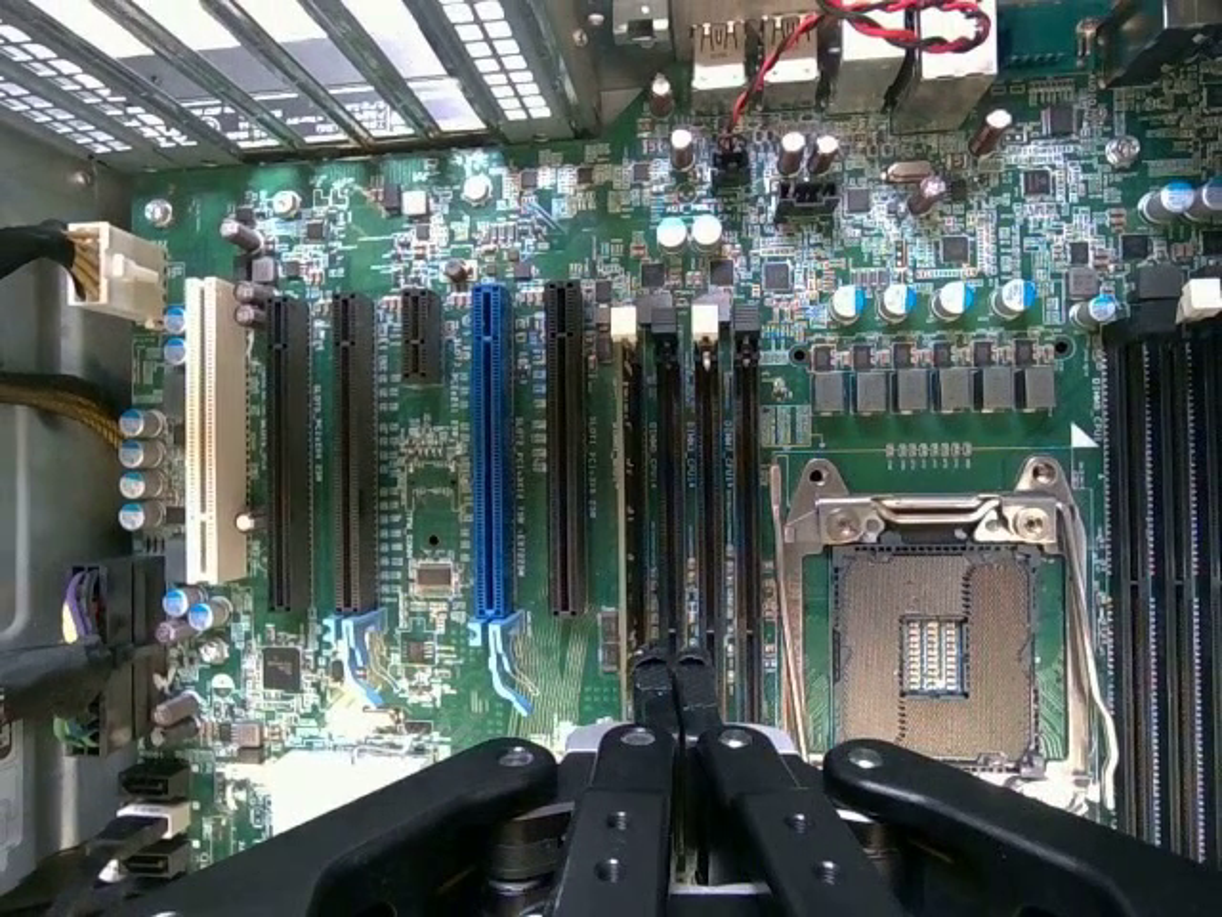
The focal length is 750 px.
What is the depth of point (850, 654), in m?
0.20
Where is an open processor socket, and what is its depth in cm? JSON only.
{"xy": [936, 640], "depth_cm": 19.4}
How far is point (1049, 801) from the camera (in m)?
0.19
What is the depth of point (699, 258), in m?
0.20
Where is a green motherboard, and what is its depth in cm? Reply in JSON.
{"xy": [480, 230], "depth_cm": 21.4}
